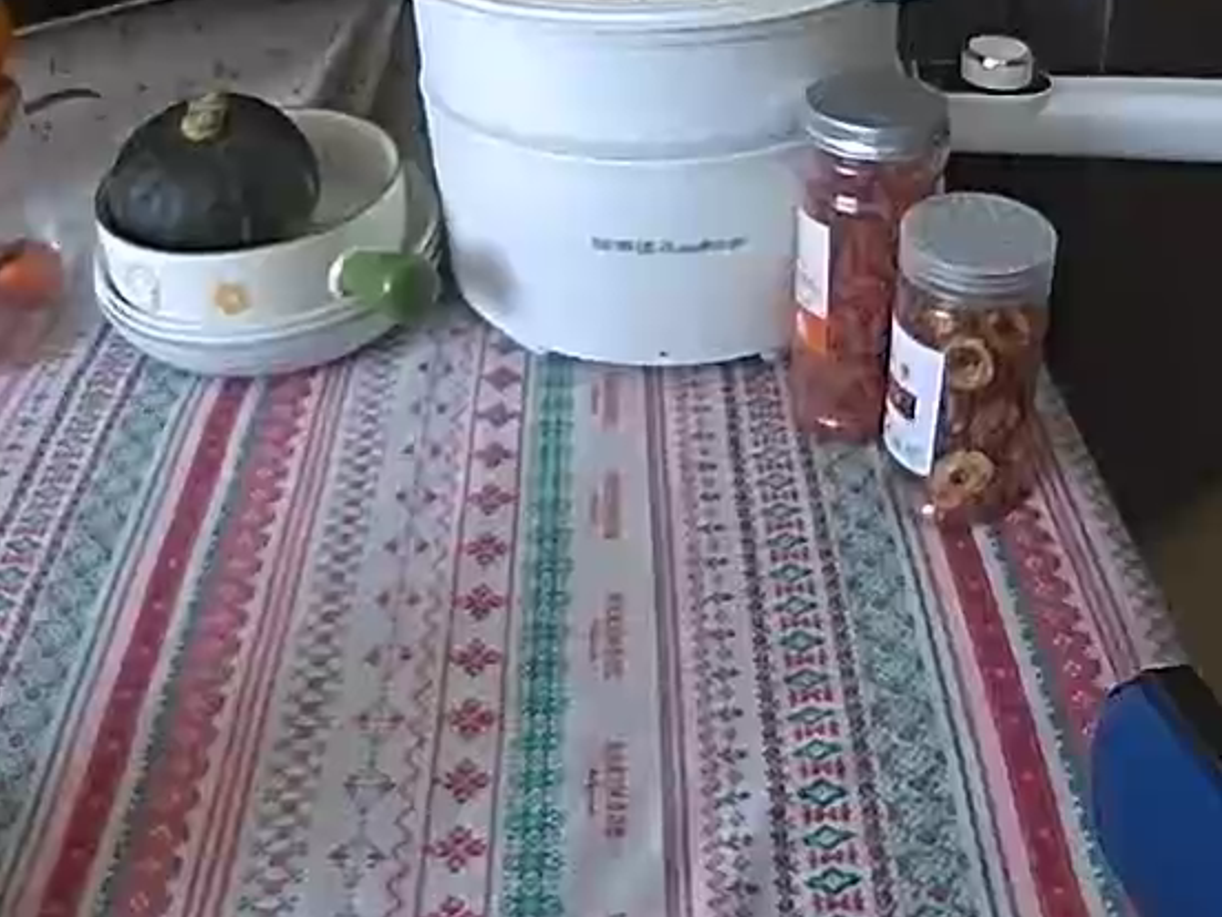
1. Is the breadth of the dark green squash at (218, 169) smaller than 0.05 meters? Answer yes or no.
No.
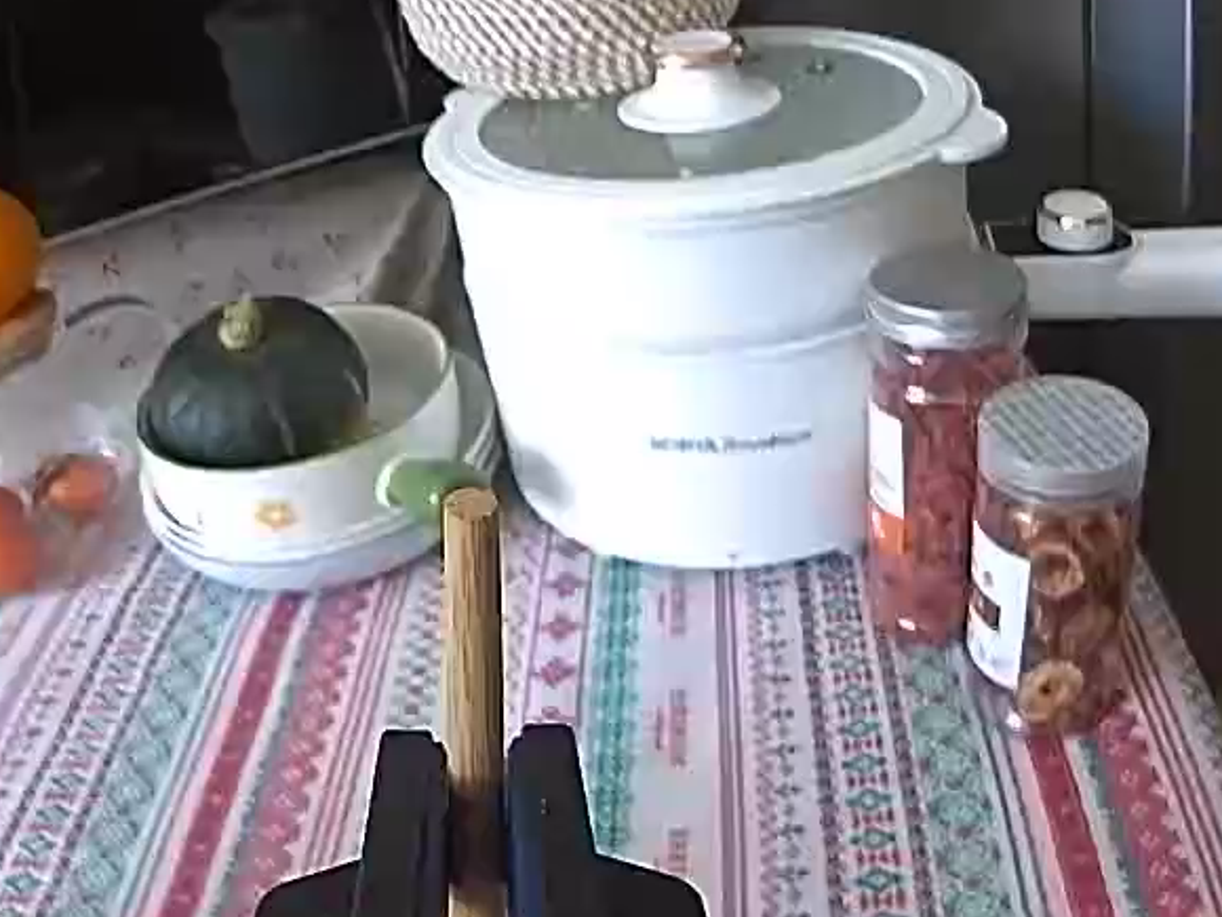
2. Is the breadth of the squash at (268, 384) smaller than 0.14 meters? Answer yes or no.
Yes.
